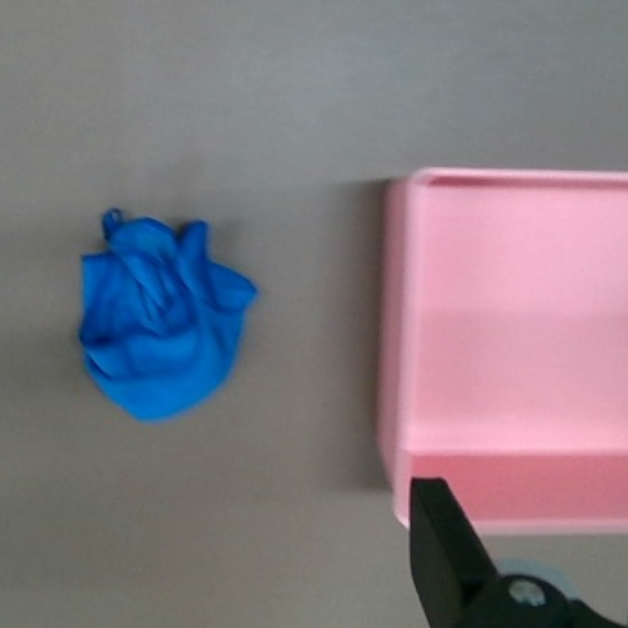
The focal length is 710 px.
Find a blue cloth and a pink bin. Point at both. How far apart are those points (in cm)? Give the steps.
Blue cloth: at (162, 323), depth ≈ 50.5 cm
Pink bin: at (605, 338), depth ≈ 55.5 cm
Offset in the image plane ≈ 34.5 cm
Depth offset = 55.5 - 50.5 = 5.0 cm
Total distance = √(offset in the image plane² + depth offset²) = √(34.5² + 5.0²) = 34.9 cm
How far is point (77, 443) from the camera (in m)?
0.555
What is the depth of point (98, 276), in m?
0.522
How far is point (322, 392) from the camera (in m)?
0.554
